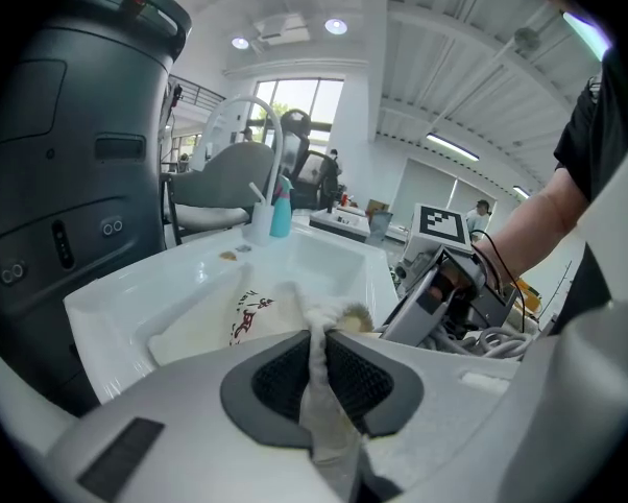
**Question:** What's the depth to the surface at (376, 191)?
[A] 4.2 m
[B] 8.3 m
**Answer:** A

**Question:** The surface at (417, 249) closer than the surface at (452, 169)?
[A] Yes
[B] No
**Answer:** A

**Question:** What is the depth value of the surface at (384, 169)?
[A] 3.9 m
[B] 2.0 m
**Answer:** A

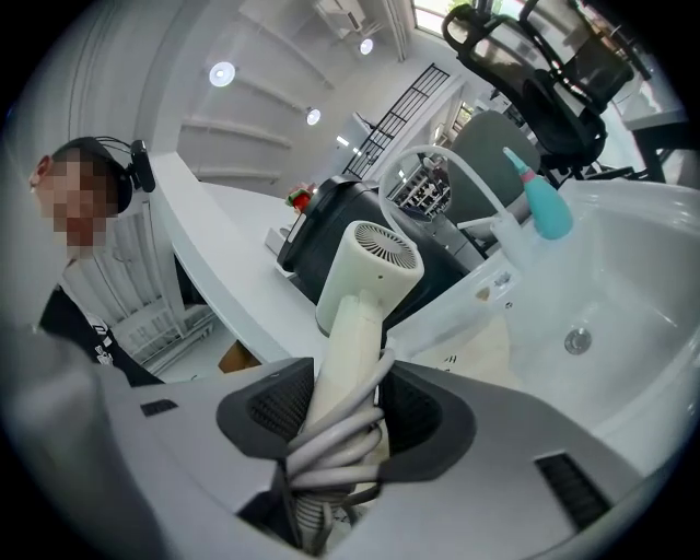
**Question:** What's the depth to the surface at (361, 154)?
[A] 5.1 m
[B] 2.4 m
[C] 1.1 m
[D] 0.5 m
**Answer:** A

**Question:** The surface at (451, 208) closer than the surface at (312, 175)?
[A] Yes
[B] No
**Answer:** A

**Question:** What is the depth value of the surface at (200, 278)?
[A] 0.6 m
[B] 0.8 m
**Answer:** A

